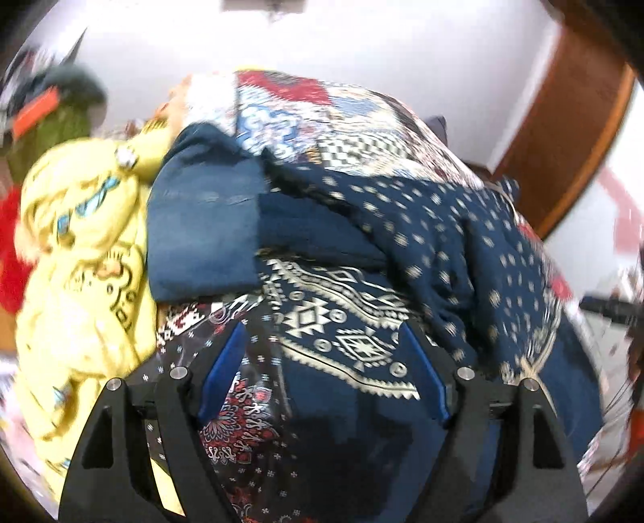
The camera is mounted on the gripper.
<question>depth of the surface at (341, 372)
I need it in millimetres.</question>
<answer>167 mm</answer>
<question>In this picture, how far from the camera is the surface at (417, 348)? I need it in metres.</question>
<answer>0.088 m</answer>
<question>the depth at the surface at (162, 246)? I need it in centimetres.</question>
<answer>23.3 cm</answer>
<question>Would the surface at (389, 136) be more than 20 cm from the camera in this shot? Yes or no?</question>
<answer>yes</answer>
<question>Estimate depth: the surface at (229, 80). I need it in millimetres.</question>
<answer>404 mm</answer>
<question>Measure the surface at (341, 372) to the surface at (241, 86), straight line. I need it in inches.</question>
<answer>21.1 in</answer>
